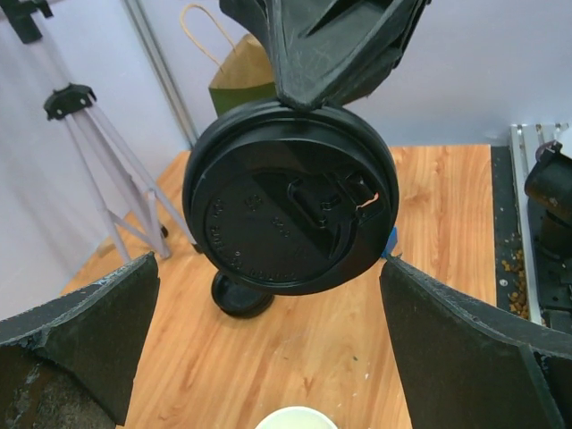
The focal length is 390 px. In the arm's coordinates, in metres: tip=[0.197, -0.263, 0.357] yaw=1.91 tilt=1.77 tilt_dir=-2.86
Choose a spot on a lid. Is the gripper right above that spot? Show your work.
Lid: at (290, 197)
Spot straight below the gripper: below the picture
Gap right in the picture ~ 0.014 m
Gap up in the picture ~ 0.014 m
Picture right, in the arm's axes = (cos(yaw), sin(yaw)) = (cos(1.91), sin(1.91)) = (-0.333, 0.943)
Picture up, in the arm's axes = (-sin(yaw), cos(yaw)) = (-0.943, -0.333)
Move = gap right * picture right + gap up * picture up = 0.014 * (-0.333, 0.943) + 0.014 * (-0.943, -0.333) = (-0.018, 0.009) m
New position = tip + move = (0.197, -0.263) + (-0.018, 0.009) = (0.179, -0.254) m
Length of the move = sqrt((-0.018)**2 + 0.009**2) = 0.02012 m
Lined up (within 0.02 m)? 0.02012 >= 0.02, so no
